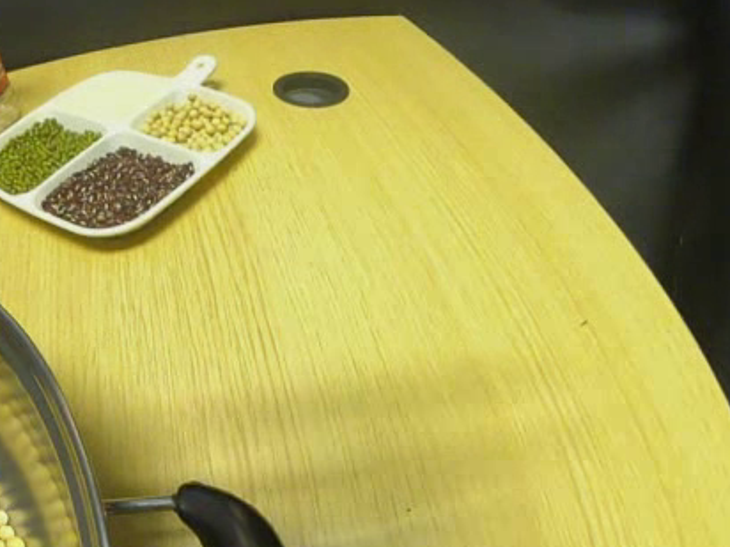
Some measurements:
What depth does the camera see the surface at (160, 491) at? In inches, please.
7.5

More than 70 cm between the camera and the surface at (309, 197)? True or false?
False.

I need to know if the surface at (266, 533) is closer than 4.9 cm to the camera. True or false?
False.

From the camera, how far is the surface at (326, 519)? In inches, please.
7.5

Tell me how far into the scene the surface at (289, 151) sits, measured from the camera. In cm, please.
34.4

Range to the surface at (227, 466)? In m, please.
0.201

